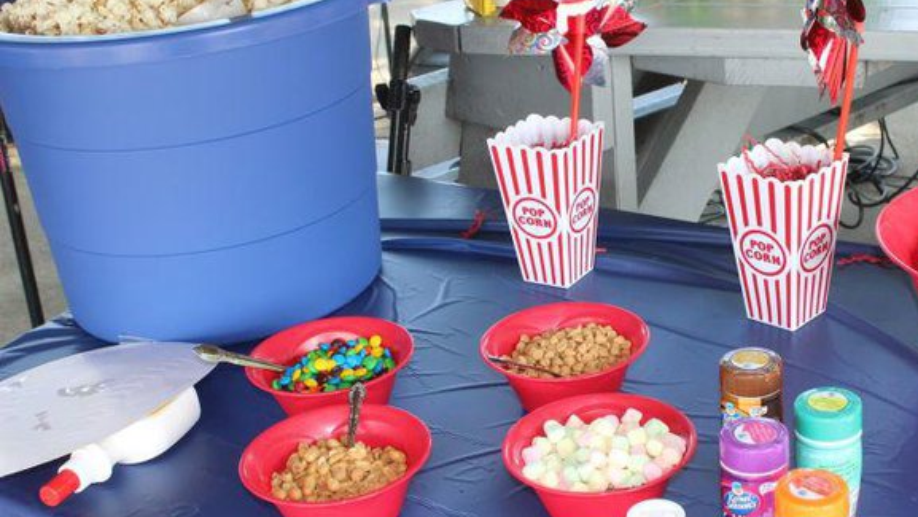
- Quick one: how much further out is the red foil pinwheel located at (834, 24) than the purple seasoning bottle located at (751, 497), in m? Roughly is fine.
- 0.3 meters.
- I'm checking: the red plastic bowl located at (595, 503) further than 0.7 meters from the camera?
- Yes.
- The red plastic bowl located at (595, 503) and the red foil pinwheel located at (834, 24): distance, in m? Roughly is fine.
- 0.5 meters.
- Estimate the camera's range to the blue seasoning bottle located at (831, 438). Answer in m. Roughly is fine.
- 1.5 meters.
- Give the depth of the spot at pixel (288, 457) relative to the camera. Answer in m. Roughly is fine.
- 1.6 meters.
